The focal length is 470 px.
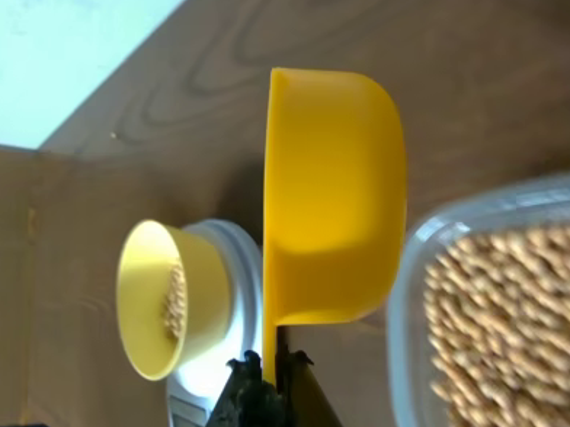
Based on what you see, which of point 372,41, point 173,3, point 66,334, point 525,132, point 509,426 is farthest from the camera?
point 66,334

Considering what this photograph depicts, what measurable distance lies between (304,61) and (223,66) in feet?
0.392

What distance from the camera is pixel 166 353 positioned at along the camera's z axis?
1.230 feet

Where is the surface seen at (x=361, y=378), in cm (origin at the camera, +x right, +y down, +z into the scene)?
(4.8, 10.5, 30.1)

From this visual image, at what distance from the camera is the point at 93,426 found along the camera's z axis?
2.154 feet

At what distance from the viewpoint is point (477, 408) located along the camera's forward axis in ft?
0.611

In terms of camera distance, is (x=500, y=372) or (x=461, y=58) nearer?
(x=500, y=372)

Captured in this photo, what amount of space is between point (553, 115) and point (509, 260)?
0.088m

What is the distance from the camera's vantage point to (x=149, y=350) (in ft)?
1.238

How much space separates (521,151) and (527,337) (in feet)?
0.328

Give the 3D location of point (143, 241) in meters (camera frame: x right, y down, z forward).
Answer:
(-0.116, 0.023, 0.379)

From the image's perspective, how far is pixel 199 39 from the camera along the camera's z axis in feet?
1.619

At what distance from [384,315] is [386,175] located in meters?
0.207

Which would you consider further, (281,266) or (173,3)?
(173,3)

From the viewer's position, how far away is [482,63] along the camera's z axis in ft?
0.844

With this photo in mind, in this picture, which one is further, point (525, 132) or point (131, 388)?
point (131, 388)

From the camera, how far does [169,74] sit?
1.782ft

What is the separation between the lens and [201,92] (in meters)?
0.483

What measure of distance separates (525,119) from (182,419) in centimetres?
37.0

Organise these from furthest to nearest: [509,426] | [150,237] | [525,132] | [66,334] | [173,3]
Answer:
[66,334] > [173,3] > [150,237] > [525,132] > [509,426]

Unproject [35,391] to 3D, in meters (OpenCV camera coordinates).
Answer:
(-0.514, 0.367, 0.927)

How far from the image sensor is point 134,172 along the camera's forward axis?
0.600 meters

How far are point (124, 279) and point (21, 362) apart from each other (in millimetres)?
774
